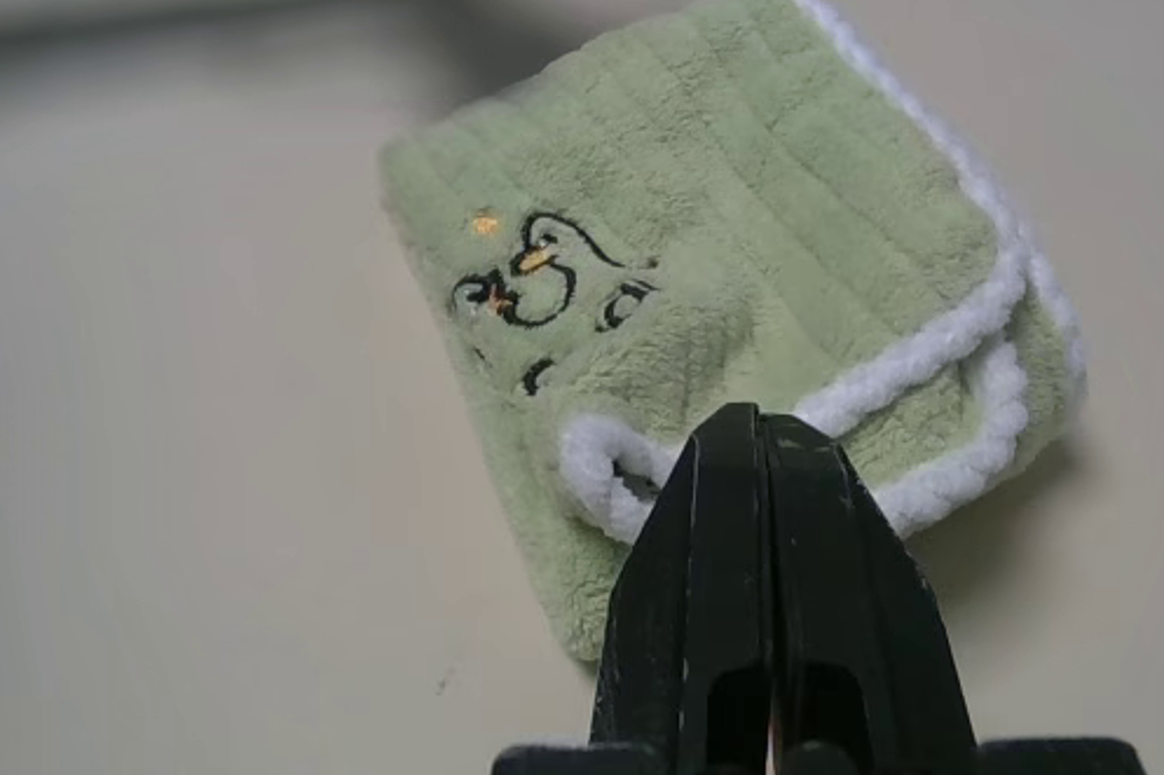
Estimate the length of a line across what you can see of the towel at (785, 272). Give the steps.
Physical size ≈ 12.9 cm
Edge pixels: (469, 397), (999, 189)
Size in the image = √((999 − 469)² + (397 − 189)²) = 569 px
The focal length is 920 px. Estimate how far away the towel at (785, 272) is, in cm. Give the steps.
Distance = focal length × physical size / size in the image = 920 × 12.9 / 569 = 20.9 cm
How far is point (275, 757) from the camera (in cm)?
17.1
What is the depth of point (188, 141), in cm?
28.9
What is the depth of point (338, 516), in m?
0.205
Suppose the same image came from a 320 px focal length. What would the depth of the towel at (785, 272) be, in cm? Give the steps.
Distance = focal length × physical size / size in the image = 320 × 12.9 / 569 = 7.3 cm
